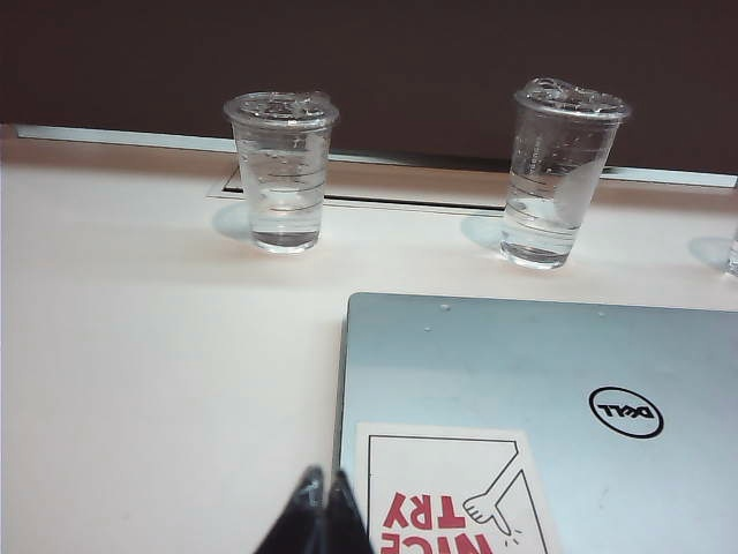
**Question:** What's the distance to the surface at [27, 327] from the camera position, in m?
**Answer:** Around 0.364 meters.

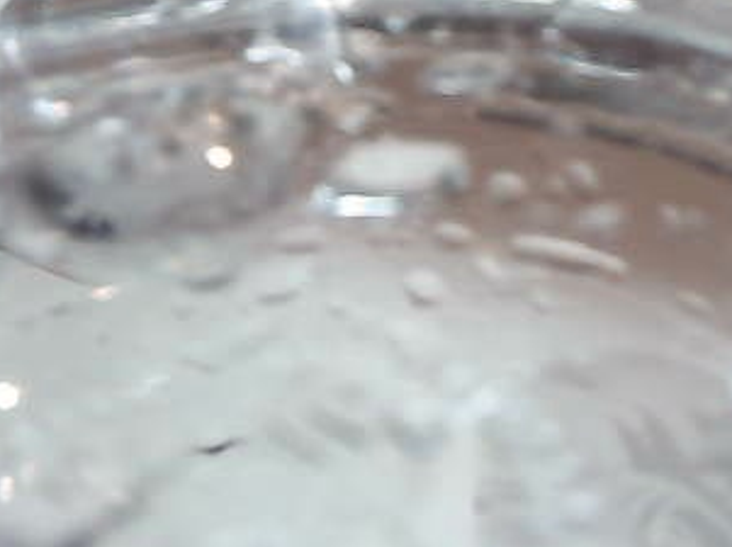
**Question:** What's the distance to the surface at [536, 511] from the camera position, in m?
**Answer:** Around 0.193 meters.

